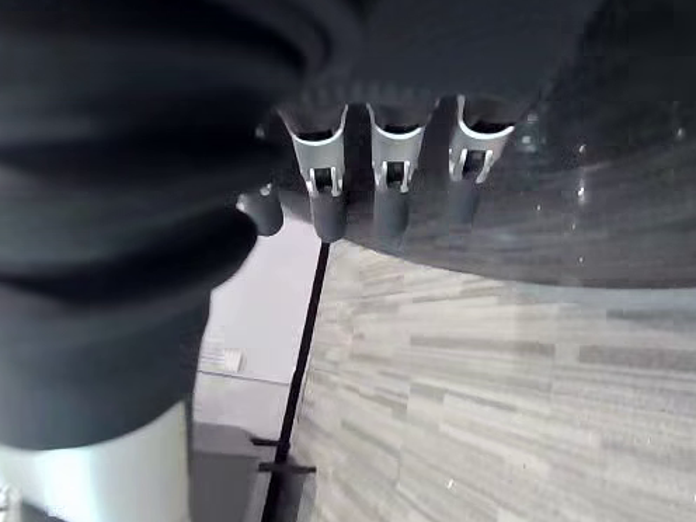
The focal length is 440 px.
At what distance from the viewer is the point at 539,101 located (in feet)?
0.483

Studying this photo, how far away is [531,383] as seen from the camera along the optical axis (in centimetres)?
79.4

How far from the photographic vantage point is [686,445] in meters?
0.547

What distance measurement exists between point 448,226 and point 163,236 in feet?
0.656

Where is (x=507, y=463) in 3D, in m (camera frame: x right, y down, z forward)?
(0.287, 0.366, 0.792)

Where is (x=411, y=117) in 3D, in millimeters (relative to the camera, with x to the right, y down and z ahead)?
(17, -38, 119)

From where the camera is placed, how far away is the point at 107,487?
83 millimetres

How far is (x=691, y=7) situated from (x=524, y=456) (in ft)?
2.653

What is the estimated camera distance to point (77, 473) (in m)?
0.078

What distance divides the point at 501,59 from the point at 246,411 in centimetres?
176.2

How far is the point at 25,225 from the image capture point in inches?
2.08

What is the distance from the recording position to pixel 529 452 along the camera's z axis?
76.2cm

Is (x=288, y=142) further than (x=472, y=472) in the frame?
No

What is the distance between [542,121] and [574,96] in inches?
0.67

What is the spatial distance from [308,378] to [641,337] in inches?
51.57

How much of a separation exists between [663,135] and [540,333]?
2.351ft

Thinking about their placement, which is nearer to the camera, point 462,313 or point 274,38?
point 274,38

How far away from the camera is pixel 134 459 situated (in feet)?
0.275

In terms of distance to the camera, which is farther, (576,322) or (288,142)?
(576,322)

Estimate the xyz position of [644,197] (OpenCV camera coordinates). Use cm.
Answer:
(12.3, -2.6, 18.8)

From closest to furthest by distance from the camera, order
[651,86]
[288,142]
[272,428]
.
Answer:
[651,86] → [288,142] → [272,428]

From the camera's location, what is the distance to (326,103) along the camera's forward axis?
0.089m

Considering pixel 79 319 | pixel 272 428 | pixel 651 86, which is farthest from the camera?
pixel 272 428
